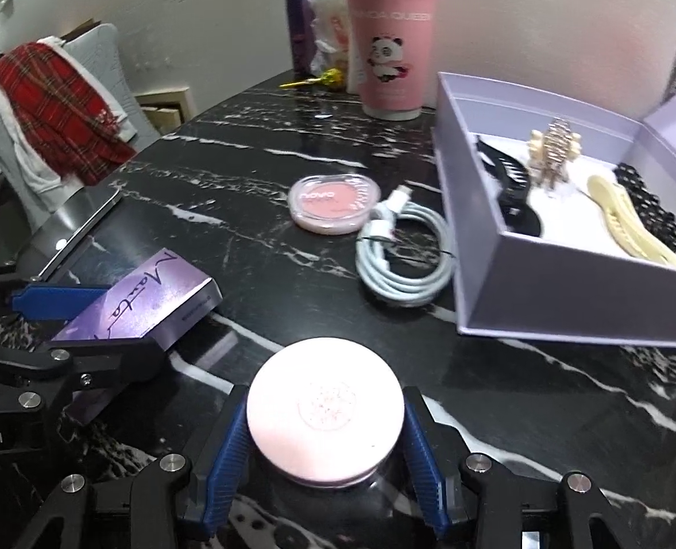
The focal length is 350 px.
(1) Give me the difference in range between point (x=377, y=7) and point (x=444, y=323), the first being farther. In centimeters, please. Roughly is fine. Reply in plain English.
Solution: Measured from the camera, point (x=377, y=7) sits behind point (x=444, y=323) by 7 centimeters.
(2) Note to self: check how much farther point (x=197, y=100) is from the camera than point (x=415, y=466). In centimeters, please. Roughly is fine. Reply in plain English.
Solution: Point (x=197, y=100) is more remote from the camera than point (x=415, y=466) by 73 centimeters.
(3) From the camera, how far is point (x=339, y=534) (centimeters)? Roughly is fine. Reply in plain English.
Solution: The z-distance from the camera to point (x=339, y=534) is 10 centimeters.
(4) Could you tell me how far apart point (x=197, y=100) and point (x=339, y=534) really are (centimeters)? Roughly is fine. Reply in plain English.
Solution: The 3D distance between point (x=197, y=100) and point (x=339, y=534) comes to 99 centimeters.
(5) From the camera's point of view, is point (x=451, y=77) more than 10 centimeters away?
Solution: Yes
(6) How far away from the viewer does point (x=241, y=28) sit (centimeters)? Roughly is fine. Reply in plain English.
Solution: Measured from the camera, point (x=241, y=28) is 61 centimeters away.
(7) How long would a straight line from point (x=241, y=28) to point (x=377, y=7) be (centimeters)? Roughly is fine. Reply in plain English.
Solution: A straight line from point (x=241, y=28) to point (x=377, y=7) would be 55 centimeters long.
